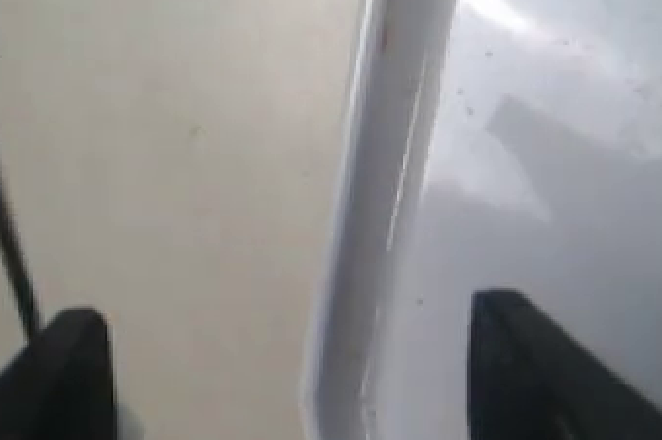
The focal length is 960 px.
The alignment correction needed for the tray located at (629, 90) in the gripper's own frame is 2.5 inches right and 0.6 inches up.
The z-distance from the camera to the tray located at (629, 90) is 7.1 inches.
